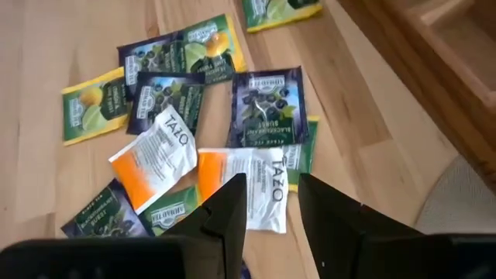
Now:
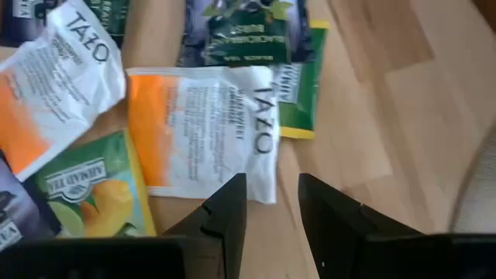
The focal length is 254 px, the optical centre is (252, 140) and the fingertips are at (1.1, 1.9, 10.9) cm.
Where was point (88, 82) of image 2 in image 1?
[176, 157]
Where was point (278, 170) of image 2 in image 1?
[287, 211]
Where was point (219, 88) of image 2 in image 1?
[251, 161]
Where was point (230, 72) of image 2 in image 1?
[258, 151]
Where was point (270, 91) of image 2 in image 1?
[281, 163]
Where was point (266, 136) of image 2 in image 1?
[279, 190]
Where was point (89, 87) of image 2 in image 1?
[177, 160]
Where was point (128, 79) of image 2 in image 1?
[198, 155]
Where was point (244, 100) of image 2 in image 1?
[266, 168]
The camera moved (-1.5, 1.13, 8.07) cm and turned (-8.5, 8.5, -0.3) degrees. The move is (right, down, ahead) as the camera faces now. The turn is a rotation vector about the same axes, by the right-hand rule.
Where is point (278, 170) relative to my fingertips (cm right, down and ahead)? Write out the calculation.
Same point in image 1: (287, 211)
Lens distortion: small
Corrected for the turn = (287, 211) rotated by (8.5, -8.5, 0.3) degrees = (248, 171)
Disparity in x = 248 - 278 = -30 px
Pixels from centre = 248 - 252 = -4 px
Depth = (focal length × move right - pixels from centre × move ahead) / disparity = (254 × (-1.5) - (-4) × 8.07) / (-30) = (-381 - (-32.28)) / (-30) = -348.72 / (-30) = 11.6 cm
Right of the camera = (x - centre x) × depth / focal length = (278 - 252) × 11.6 / 254 = 1.2 cm
Down from the camera = (y - centre y) × depth / focal length = (170 - 140) × 11.6 / 254 = 1.4 cm
From the fingertips = (right, down, depth) - fingertips = (1.2, 1.4, 11.6) - (1.1, 1.9, 10.9) = (0.1, -0.5, 0.7) cm
Between the fingers? maybe
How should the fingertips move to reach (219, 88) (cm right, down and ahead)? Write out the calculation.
Same point in image 1: (251, 161)
Lens distortion: small
Corrected for the turn = (251, 161) rotated by (8.5, -8.5, 0.3) degrees = (213, 123)
Disparity in y = 123 - 88 = 35 px
Pixels from centre = 123 - 140 = -17 px
Depth = (focal length × move down - pixels from centre × move ahead) / disparity = (254 × 1.13 - (-17) × 8.07) / 35 = (287.02 - (-137.19)) / 35 = 424.21 / 35 = 12.1 cm
Right of the camera = (x - centre x) × depth / focal length = (219 - 252) × 12.1 / 254 = -1.6 cm
Down from the camera = (y - centre y) × depth / focal length = (88 - 140) × 12.1 / 254 = -2.5 cm
From the fingertips = (right, down, depth) - fingertips = (-1.6, -2.5, 12.1) - (1.1, 1.9, 10.9) = (-2.7, -4.4, 1.2) cm
Between the fingers? no
